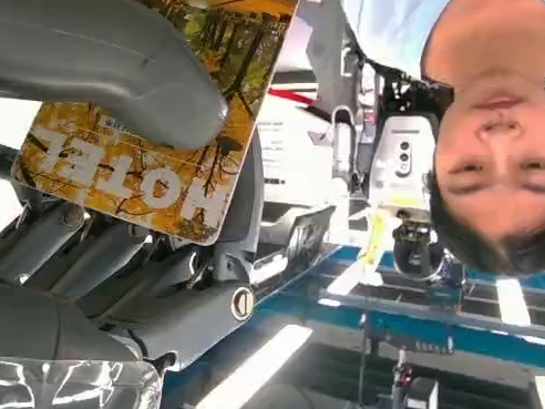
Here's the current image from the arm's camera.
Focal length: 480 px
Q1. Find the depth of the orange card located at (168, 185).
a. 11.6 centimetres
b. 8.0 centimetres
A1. a

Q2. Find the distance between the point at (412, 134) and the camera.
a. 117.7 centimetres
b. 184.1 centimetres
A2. b

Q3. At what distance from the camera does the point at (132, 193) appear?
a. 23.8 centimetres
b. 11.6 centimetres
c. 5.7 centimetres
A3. b

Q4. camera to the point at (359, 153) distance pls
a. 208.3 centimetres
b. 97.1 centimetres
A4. a

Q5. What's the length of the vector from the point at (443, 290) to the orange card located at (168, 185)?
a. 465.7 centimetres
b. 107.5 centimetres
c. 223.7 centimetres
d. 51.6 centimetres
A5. a

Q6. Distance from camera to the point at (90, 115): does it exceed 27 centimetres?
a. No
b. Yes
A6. a

